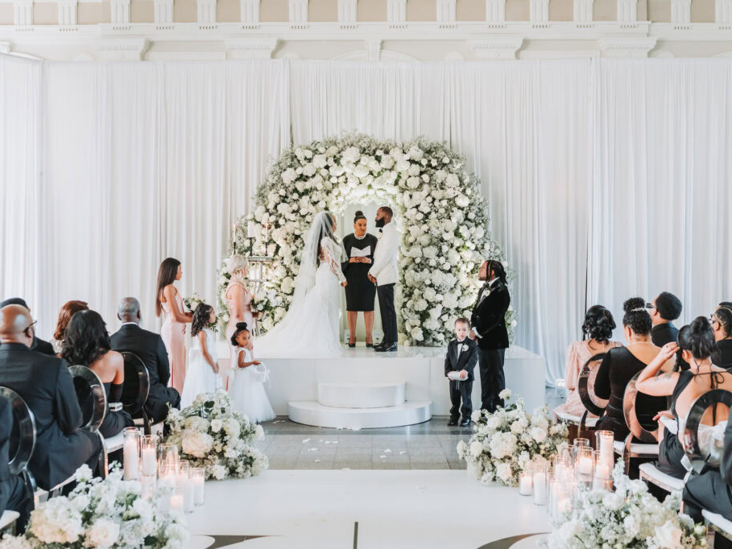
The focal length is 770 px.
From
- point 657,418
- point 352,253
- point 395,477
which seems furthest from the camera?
point 352,253

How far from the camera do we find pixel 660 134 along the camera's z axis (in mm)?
11453

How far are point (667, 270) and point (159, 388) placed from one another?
8.13 m

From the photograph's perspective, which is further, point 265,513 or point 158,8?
point 158,8

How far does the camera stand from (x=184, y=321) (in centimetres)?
803

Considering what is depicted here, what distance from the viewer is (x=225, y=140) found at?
11.7 meters

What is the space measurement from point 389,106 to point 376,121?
30cm

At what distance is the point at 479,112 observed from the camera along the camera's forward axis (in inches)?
466

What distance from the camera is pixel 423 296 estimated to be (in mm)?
10929

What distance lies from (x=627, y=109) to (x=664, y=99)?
0.56 metres

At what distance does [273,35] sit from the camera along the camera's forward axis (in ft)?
39.7

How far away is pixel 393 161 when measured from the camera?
36.4 feet

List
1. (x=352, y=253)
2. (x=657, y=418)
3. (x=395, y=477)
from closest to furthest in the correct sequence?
(x=657, y=418), (x=395, y=477), (x=352, y=253)

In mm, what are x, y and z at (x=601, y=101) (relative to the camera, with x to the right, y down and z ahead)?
(3467, -2548, 11445)

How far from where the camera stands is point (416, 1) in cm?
1216

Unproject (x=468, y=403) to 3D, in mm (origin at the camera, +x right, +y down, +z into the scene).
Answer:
(1072, 1355, 8127)

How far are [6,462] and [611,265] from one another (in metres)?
9.57

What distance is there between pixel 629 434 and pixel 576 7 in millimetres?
8993

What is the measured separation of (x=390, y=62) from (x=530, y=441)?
7.59 m

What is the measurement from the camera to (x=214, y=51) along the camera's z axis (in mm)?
12174

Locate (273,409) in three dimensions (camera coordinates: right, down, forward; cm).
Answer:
(-106, 154, 883)

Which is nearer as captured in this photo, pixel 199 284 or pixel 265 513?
pixel 265 513
